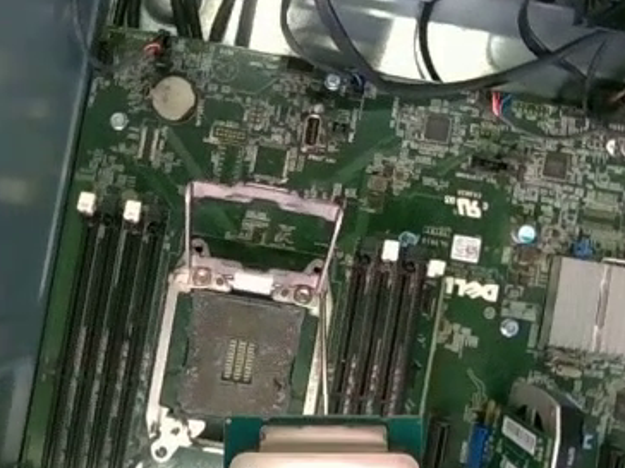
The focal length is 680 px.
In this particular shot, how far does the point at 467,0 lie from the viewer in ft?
1.105

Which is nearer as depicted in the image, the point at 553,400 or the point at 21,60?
the point at 21,60

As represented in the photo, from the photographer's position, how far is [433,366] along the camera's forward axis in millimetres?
318

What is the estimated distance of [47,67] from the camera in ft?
0.840

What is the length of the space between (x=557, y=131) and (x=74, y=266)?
0.233 m

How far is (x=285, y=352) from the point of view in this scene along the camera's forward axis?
312 mm

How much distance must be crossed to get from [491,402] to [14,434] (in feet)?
0.711

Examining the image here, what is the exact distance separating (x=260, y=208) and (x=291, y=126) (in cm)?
4.1

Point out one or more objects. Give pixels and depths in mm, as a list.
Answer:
- open socket (241, 354): 311 mm
- board (493, 146): 322 mm

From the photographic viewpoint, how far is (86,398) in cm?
30.5

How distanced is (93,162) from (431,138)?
0.517 feet

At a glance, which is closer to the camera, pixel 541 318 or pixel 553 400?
pixel 553 400

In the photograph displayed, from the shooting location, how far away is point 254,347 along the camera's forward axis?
1.021ft

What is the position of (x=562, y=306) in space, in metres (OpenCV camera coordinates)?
(0.113, 0.033, 0.313)

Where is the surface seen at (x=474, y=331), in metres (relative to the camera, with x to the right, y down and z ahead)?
(0.075, 0.045, 0.320)

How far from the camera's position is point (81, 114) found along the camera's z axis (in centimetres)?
31.0

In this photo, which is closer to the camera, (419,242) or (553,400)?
(553,400)

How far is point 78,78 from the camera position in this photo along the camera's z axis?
30.1 cm
